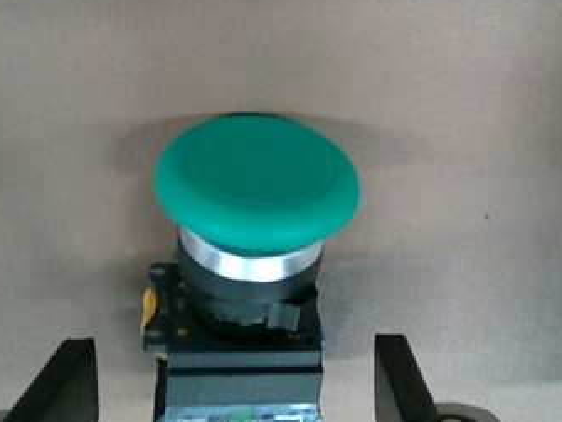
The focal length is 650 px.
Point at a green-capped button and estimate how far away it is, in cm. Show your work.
Pixel: (259, 185)
Endpoints: (155, 184), (359, 184)
Apparent span = 359 - 155 = 204 px
Real span: about 3.7 cm
Distance from the camera = focal length * real span / apparent span = 650 * 3.7 / 204 = 11.8 cm
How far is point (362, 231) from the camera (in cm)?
15.5
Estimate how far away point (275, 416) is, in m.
0.14
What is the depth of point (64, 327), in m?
0.16
